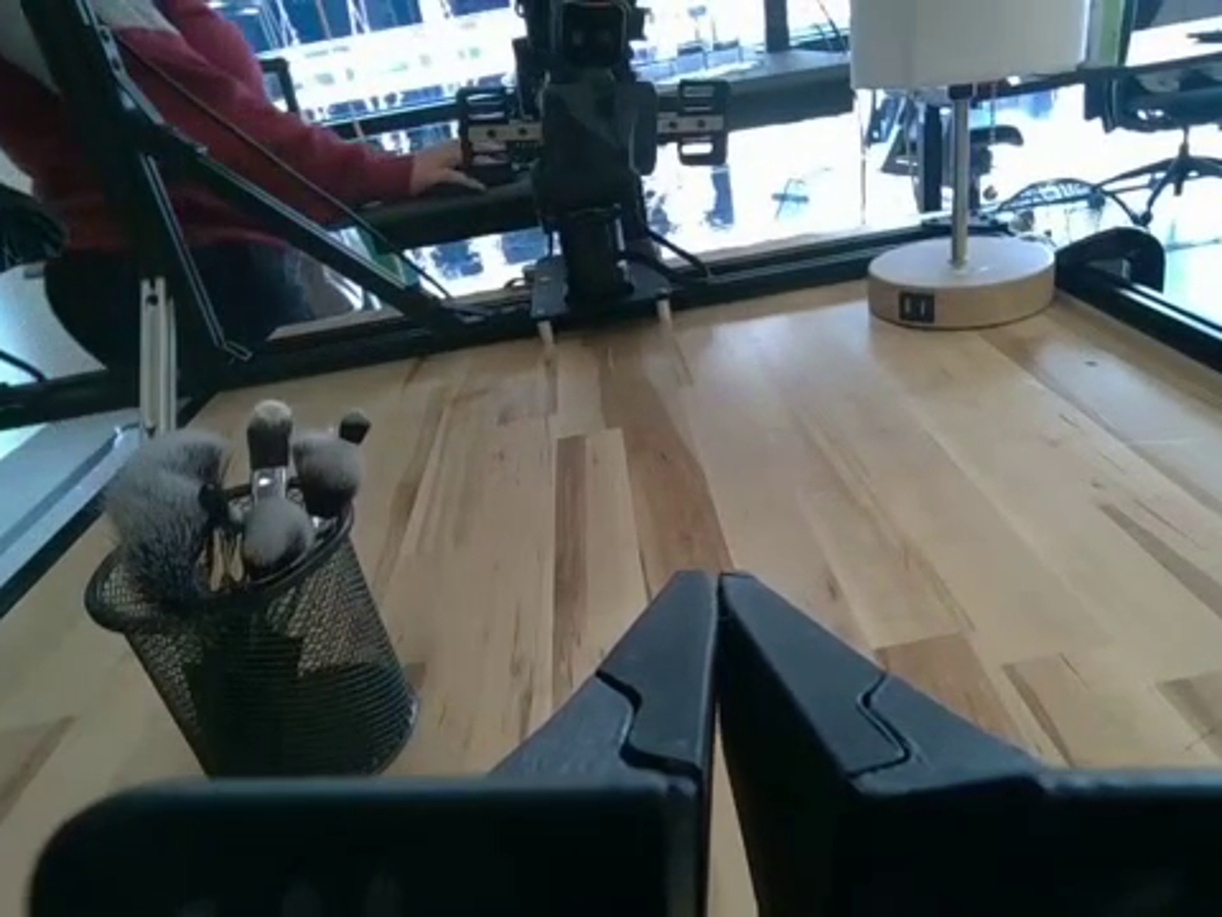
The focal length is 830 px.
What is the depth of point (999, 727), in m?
0.291
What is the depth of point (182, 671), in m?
0.265
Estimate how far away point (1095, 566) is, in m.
0.358
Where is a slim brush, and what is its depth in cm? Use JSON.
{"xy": [322, 457], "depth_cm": 27.8}
